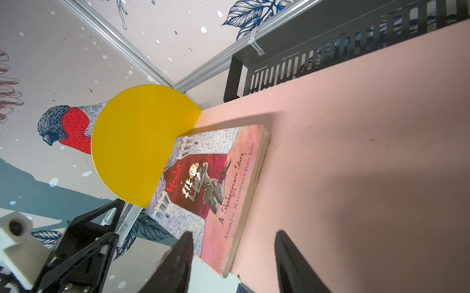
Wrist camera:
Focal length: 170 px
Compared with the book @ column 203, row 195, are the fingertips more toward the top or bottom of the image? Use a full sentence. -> The fingertips are nearer the bottom of the image than the book @ column 203, row 195.
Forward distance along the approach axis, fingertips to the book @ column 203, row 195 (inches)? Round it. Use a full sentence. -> Depth-wise, along the approach, the book @ column 203, row 195 lies in front of the fingers by 3 in.
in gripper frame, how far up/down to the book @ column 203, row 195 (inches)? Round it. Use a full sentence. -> For the arm to point straight at the book @ column 203, row 195, its up/down shift in the end effector's frame is 2 in down.
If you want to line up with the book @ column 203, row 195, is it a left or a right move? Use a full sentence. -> From the hand's current position, the book @ column 203, row 195 is to the left.
